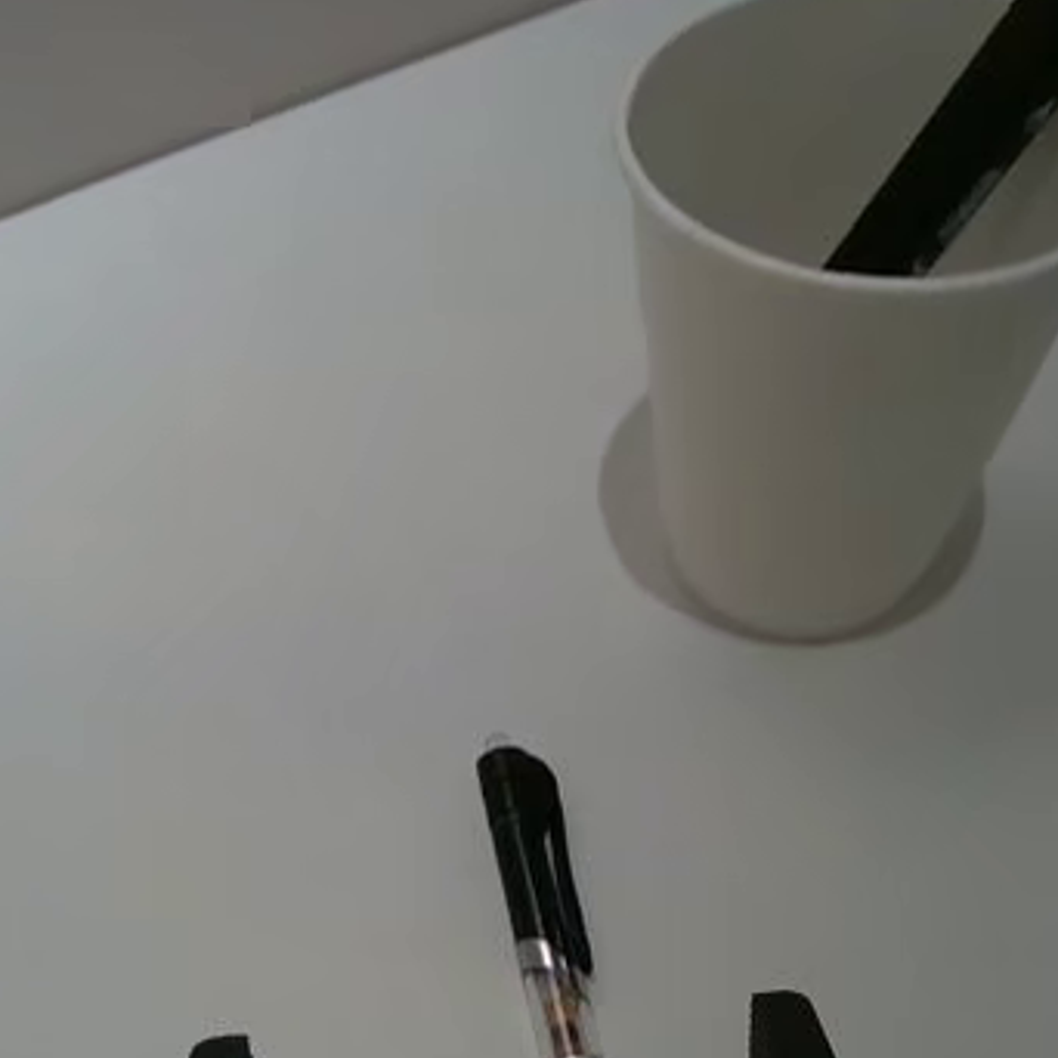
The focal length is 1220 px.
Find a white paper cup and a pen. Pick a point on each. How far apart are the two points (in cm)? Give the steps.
White paper cup: at (830, 406), depth ≈ 20.8 cm
Pen: at (1056, 29), depth ≈ 20.1 cm
Difference across the image ≈ 7.1 cm
Depth difference = 20.8 - 20.1 = 0.7 cm
Total distance = √(difference across the image² + depth difference²) = √(7.1² + 0.7²) = 7.1 cm
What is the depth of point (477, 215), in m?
0.372
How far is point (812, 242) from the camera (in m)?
0.261
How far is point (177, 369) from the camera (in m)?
0.345
